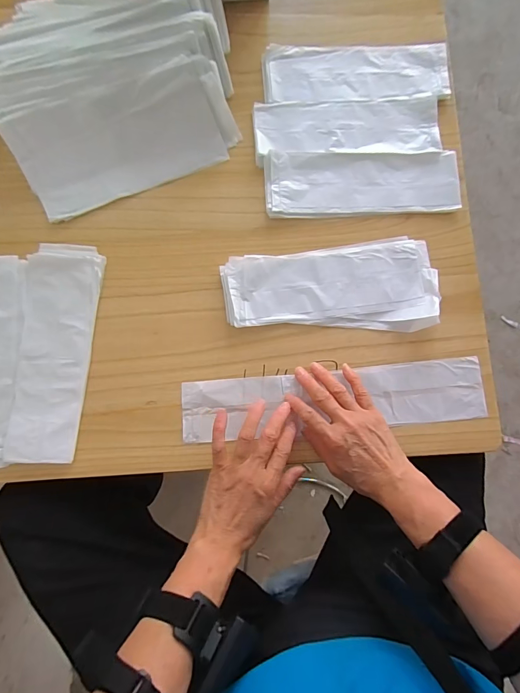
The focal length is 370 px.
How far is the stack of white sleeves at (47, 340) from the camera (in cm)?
44.8
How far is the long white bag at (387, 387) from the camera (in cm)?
44.6
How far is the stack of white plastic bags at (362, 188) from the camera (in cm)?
48.8
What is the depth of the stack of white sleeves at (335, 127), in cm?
49.9
